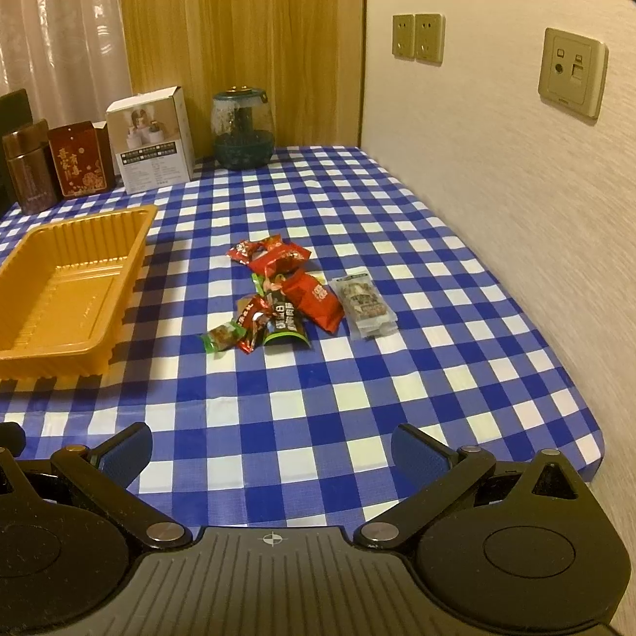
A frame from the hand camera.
Operator: Should the robot plan a narrower path for the red packet at (301,288) than for the dark green jar?
Robot: yes
Operator: Printing this photo line by line beginning at the top, would the dark green jar start printing earlier than the red packet at (301,288)?
Robot: yes
Operator: If depth is the z coordinate along the optical axis, pointing away from the lens, is the depth of the dark green jar lower than that of the red packet at (301,288)?
Robot: no
Operator: Suppose two grippers wait at opposite side edges of the image. Which one, left or right, has the shorter reach to the orange tray at (48,314)?
Robot: left
Operator: If you stood in front of the camera looking at it, would the orange tray at (48,314) be on your right?
Robot: yes
